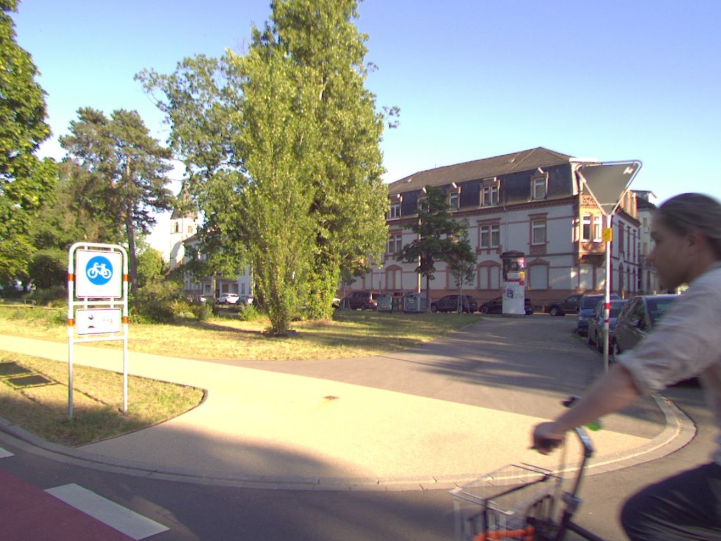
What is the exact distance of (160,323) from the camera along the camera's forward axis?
68.0ft

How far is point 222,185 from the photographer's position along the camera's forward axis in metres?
38.4

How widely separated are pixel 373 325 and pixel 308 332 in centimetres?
561

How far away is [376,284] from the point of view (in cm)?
6092

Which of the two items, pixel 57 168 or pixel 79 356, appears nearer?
pixel 79 356

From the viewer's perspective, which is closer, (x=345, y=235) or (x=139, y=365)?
(x=139, y=365)

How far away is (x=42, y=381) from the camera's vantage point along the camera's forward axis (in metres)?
9.16

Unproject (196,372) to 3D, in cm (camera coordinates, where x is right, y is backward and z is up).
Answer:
(-297, -970, -178)

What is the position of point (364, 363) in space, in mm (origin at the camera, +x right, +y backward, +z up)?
(77, -10549, -1754)

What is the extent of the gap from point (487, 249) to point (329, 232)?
32125 millimetres

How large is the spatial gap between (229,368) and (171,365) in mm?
1366

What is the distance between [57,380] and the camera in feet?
30.5

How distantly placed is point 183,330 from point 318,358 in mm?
8473

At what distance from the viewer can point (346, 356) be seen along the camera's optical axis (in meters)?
11.8

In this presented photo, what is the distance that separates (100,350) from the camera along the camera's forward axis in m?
13.2

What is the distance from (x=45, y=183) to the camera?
12391mm

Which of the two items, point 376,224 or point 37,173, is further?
point 376,224

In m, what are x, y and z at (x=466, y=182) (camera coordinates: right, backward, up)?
(10.10, -53.47, 8.24)

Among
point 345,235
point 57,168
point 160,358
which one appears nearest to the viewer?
point 160,358

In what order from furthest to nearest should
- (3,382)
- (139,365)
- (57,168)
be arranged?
(57,168)
(139,365)
(3,382)

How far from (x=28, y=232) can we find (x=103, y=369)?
4.84 metres

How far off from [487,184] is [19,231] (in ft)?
146

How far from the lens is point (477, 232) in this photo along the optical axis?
5220cm
